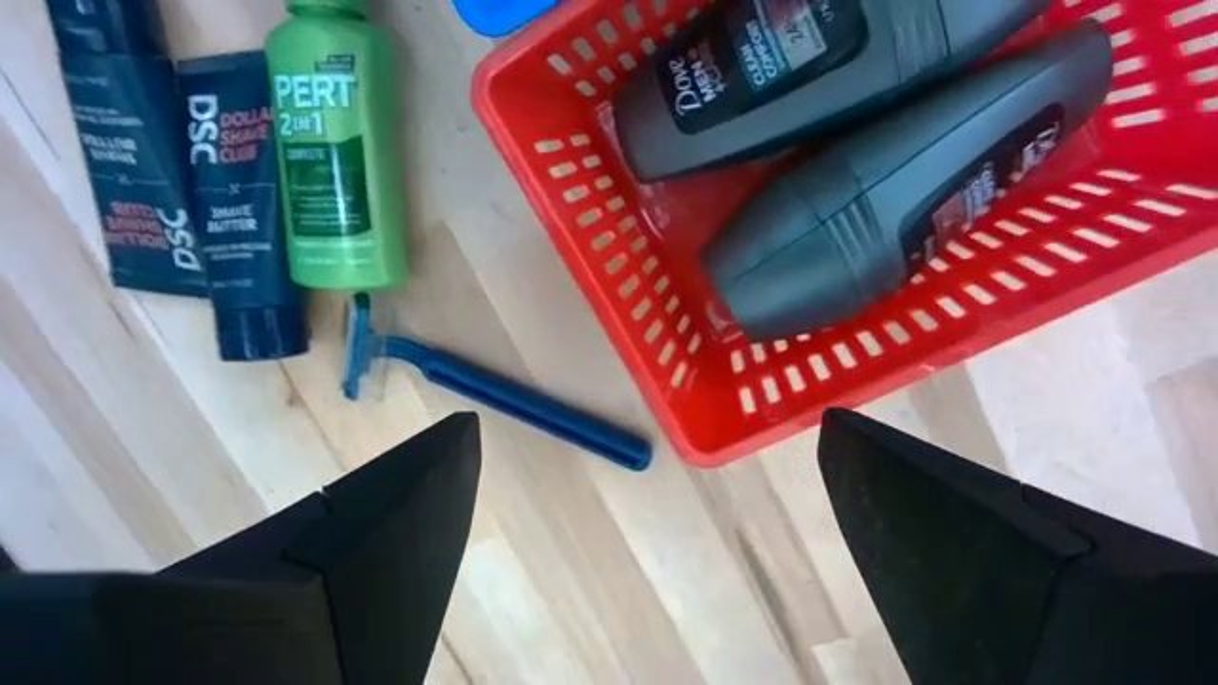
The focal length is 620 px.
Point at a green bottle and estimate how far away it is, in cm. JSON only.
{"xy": [332, 63], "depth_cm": 17.7}
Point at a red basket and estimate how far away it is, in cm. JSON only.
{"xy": [1093, 227], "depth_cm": 14.6}
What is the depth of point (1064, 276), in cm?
13.7
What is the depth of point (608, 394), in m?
0.216
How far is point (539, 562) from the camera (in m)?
0.241
